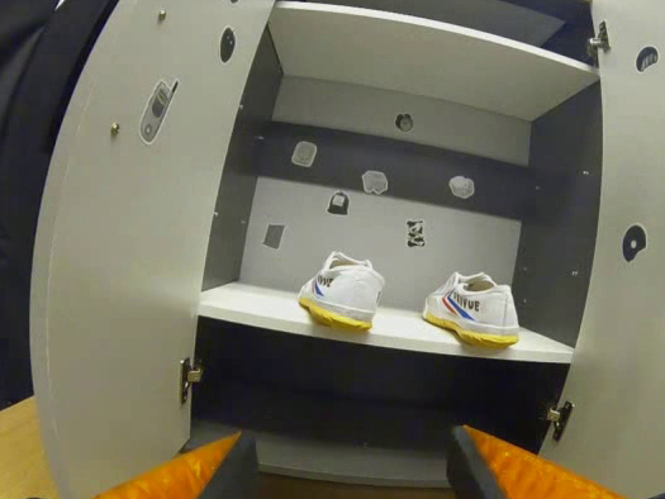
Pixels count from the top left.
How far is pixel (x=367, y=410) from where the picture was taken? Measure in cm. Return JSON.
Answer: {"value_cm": 67.0}
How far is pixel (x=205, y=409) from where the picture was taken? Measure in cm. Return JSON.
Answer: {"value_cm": 57.4}
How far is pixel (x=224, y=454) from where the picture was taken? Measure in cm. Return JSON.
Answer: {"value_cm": 12.7}
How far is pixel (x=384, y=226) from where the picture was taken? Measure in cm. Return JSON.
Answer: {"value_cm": 73.9}
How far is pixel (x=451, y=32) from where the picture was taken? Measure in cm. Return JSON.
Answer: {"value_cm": 46.8}
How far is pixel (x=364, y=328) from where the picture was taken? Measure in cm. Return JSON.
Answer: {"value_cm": 43.2}
